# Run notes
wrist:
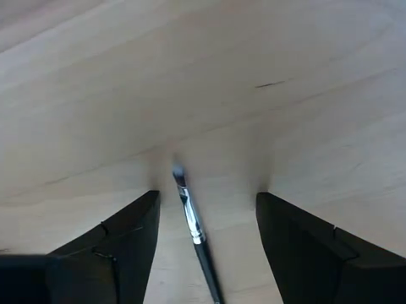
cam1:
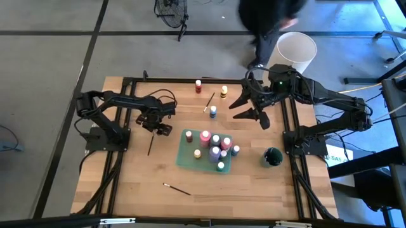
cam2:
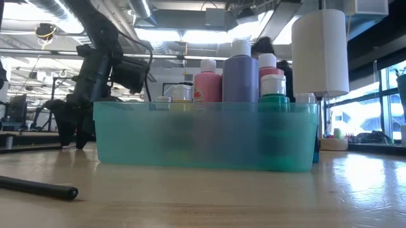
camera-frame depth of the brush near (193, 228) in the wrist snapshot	4.0 inches.
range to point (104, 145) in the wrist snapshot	3.3 inches.
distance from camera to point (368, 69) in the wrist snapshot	3.1 inches.
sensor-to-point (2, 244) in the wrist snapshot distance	4.3 inches.
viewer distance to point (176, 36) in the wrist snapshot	2.7 inches.
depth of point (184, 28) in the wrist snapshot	2.8 inches.
